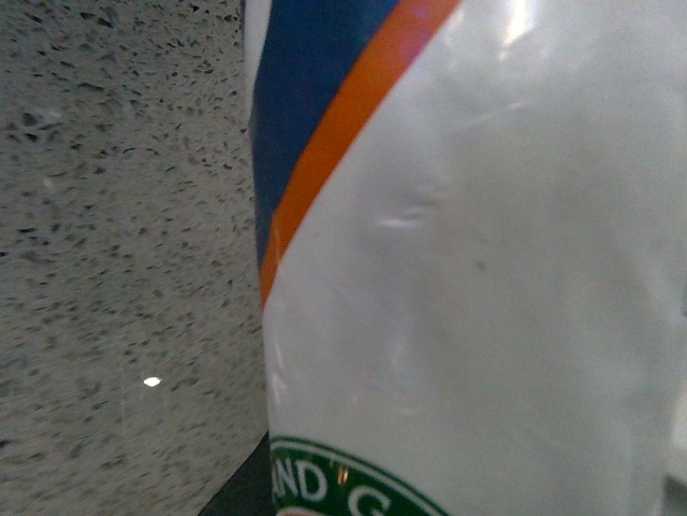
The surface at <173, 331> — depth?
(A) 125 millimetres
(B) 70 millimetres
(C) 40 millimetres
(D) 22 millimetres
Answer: A
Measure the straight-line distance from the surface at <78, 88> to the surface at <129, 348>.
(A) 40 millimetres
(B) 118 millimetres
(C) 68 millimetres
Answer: C
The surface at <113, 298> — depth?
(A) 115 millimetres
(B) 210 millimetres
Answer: A
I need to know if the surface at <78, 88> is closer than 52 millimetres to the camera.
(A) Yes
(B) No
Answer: B
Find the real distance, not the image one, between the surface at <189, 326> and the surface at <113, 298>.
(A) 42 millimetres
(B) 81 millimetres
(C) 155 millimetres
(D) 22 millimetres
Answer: D
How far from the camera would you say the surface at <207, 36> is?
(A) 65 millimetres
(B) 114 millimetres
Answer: B
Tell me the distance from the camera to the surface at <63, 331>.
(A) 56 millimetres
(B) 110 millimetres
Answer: B
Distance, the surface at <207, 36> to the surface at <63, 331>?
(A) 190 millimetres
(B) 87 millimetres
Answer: B
